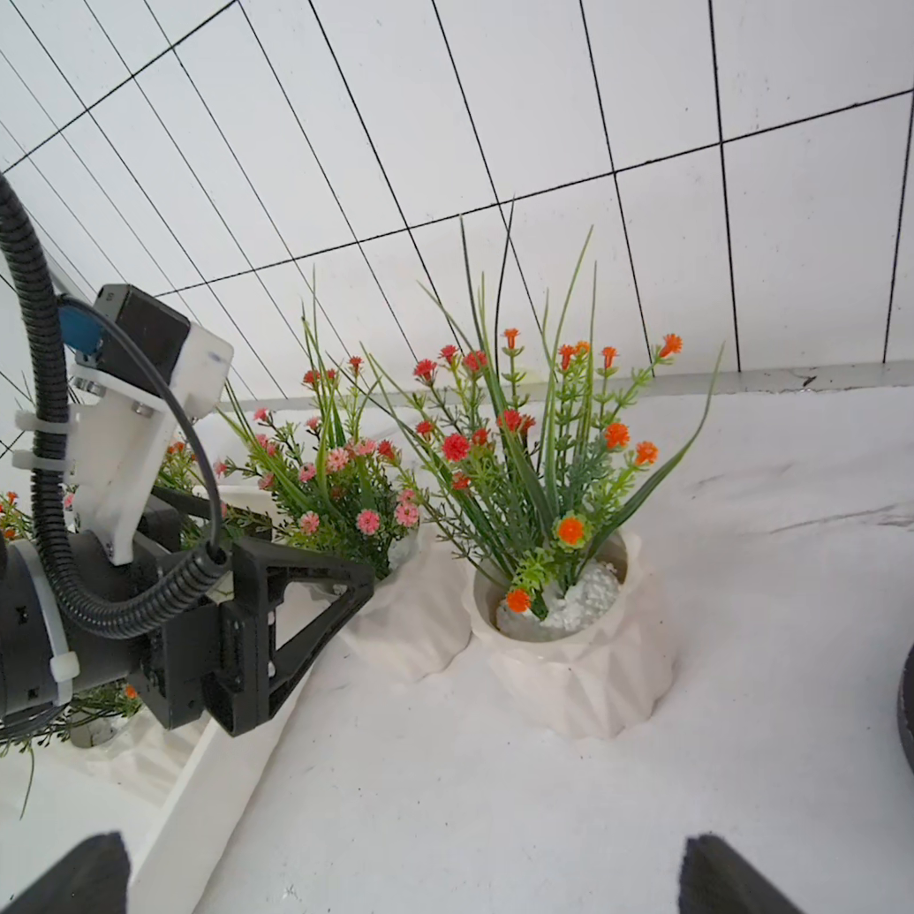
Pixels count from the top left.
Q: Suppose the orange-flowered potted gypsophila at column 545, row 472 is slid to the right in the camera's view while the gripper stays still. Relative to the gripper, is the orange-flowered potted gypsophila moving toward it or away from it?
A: Away from it
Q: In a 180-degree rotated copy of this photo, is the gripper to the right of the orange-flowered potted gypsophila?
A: Yes
